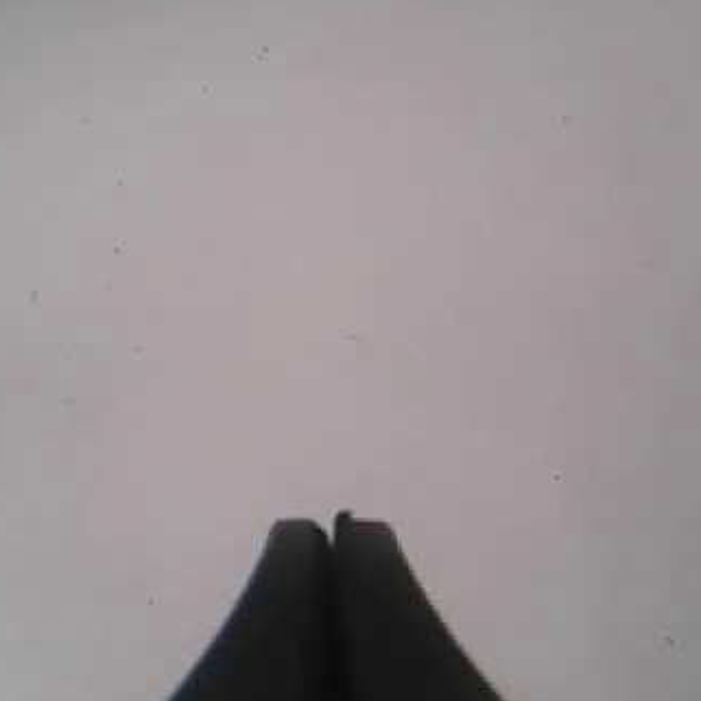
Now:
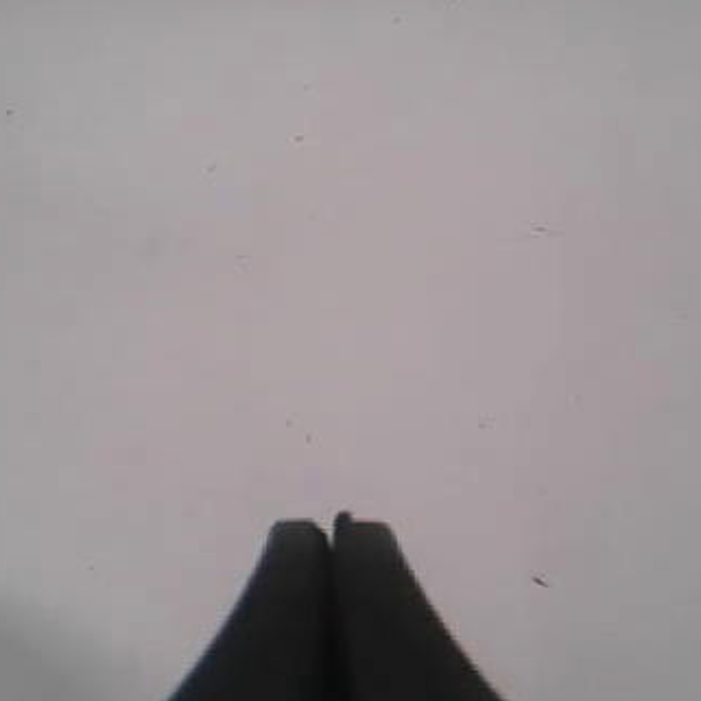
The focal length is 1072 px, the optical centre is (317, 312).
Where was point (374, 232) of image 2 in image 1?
[198, 359]
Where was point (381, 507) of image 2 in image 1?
hidden
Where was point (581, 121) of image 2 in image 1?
[386, 201]
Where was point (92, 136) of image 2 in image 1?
out of view
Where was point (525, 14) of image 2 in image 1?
[328, 65]
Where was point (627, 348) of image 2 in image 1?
[432, 469]
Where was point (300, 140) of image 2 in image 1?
[118, 251]
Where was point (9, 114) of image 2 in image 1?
out of view
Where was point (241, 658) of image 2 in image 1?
on the gripper
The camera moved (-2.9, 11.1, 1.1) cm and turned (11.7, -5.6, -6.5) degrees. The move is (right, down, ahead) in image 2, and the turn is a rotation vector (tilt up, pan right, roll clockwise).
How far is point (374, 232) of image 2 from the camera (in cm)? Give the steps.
Same point in image 1: (198, 359)
Lens distortion: small
Corrected for the turn = (198, 359) rotated by (-11.7, 5.6, 6.5) degrees = (284, 574)
Disparity in y = 574 - 232 = 342 px
Pixels from centre = 574 - 312 = 262 px
Depth = (focal length · move down - pixels from centre · move ahead) / disparity = (1072 · 11.1 - 262 · 1.1) / 342 = (11899.2 - 288.2) / 342 = 11611 / 342 = 34.0 cm
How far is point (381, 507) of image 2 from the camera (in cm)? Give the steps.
Same point in image 1: hidden, so can't triangulate
Depth by eye ≈ 26.8 cm
